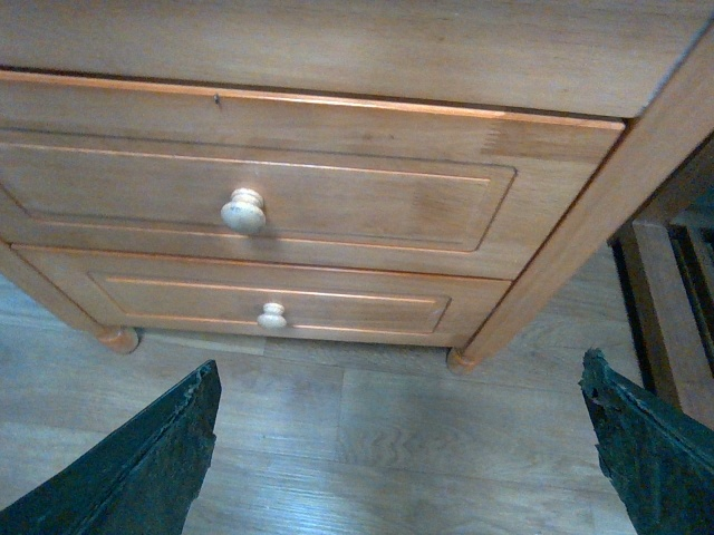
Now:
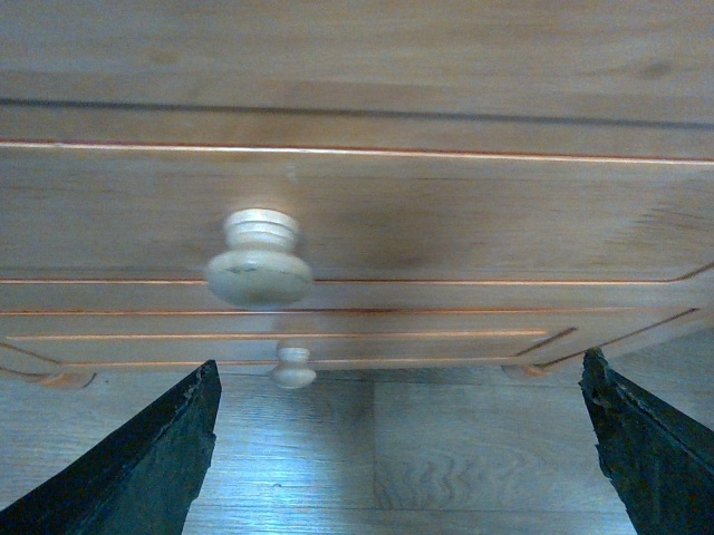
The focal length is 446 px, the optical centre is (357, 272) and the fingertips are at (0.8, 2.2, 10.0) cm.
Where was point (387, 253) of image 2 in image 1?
[306, 219]
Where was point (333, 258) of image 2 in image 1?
[280, 220]
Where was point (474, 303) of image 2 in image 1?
[369, 263]
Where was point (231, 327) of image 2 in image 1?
[233, 277]
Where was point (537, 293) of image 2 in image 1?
[400, 256]
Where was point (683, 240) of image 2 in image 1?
[447, 218]
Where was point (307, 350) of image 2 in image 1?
[282, 306]
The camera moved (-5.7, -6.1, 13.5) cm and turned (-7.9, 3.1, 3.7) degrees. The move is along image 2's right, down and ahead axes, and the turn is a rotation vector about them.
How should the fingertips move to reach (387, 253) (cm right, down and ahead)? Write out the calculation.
Match in image 1: (306, 219)
Lens distortion: small
Without the rotation = (306, 219) rotated by (7.9, -3.1, -3.7) degrees = (274, 159)
Disparity in x = 274 - 387 = -113 px
Pixels from centre = 274 - 357 = -83 px
Depth = (focal length × move right - pixels from centre × move ahead) / disparity = (446 × (-5.7) - (-83) × 13.5) / (-113) = (-2542.2 - (-1120.5)) / (-113) = -1421.7 / (-113) = 12.6 cm
Right of the camera = (x - centre x) × depth / focal length = (387 - 357) × 12.6 / 446 = 0.8 cm
Down from the camera = (y - centre y) × depth / focal length = (253 - 272) × 12.6 / 446 = -0.5 cm
From the fingertips = (right, down, depth) - fingertips = (0.8, -0.5, 12.6) - (0.8, 2.2, 10.0) = (0.0, -2.7, 2.6) cm
Would closing now pinch that exact spot? no
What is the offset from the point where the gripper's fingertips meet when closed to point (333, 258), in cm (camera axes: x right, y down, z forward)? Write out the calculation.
Match in image 1: (280, 220)
Lens distortion: small
Without the rotation = (280, 220) rotated by (7.9, -3.1, -3.7) degrees = (247, 161)
Disparity in y = 161 - 258 = -97 px
Pixels from centre = 161 - 272 = -111 px
Depth = (focal length × move down - pixels from centre × move ahead) / disparity = (446 × (-6.1) - (-111) × 13.5) / (-97) = (-2720.6 - (-1498.5)) / (-97) = -1222.1 / (-97) = 12.6 cm
Right of the camera = (x - centre x) × depth / focal length = (333 - 357) × 12.6 / 446 = -0.7 cm
Down from the camera = (y - centre y) × depth / focal length = (258 - 272) × 12.6 / 446 = -0.4 cm
From the fingertips = (right, down, depth) - fingertips = (-0.7, -0.4, 12.6) - (0.8, 2.2, 10.0) = (-1.5, -2.6, 2.6) cm
Would closing now pinch that exact spot? no
